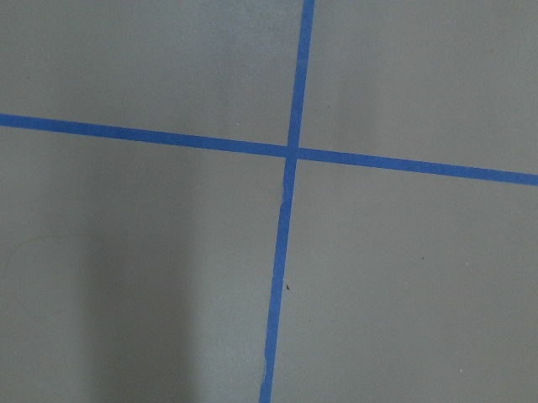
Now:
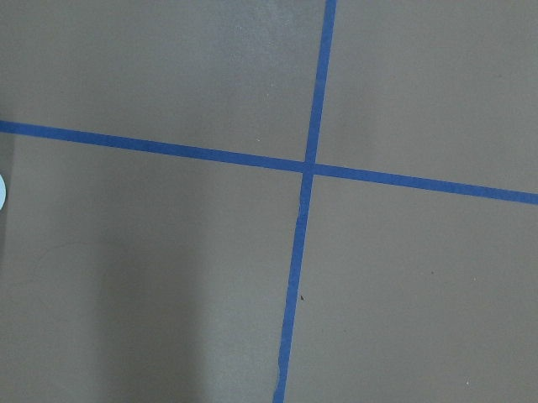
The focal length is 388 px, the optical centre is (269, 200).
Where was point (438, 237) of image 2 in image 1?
[428, 221]
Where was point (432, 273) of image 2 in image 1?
[423, 258]
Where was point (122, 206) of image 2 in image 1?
[97, 197]
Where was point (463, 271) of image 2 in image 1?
[455, 256]
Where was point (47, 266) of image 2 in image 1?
[21, 261]
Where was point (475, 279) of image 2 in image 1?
[467, 263]
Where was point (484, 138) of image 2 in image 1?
[475, 116]
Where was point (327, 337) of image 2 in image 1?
[315, 327]
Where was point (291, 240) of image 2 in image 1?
[275, 228]
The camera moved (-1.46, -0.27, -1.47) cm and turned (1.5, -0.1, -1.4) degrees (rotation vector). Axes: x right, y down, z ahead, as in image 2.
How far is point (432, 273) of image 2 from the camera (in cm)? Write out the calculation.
Same point in image 1: (423, 258)
Lens distortion: small
Without the rotation = (423, 258) rotated by (-1.5, 0.1, 1.4) degrees = (423, 272)
Parallax in x = 423 - 432 = -9 px, too small to triangulate
Depth ~ 36.4 cm
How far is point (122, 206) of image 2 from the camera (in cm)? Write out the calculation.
Same point in image 1: (97, 197)
Lens distortion: small
Without the rotation = (97, 197) rotated by (-1.5, 0.1, 1.4) degrees = (98, 203)
Parallax in x = 98 - 122 = -24 px
Pixels from centre = 98 - 269 = -171 px
Depth = (focal length * move right - pixels from centre * move ahead) / parallax = (388 * (-1.46) - (-171) * (-1.47)) / (-24) = (-566.48 - 251.37) / (-24) = -817.85 / (-24) = 34.1 cm
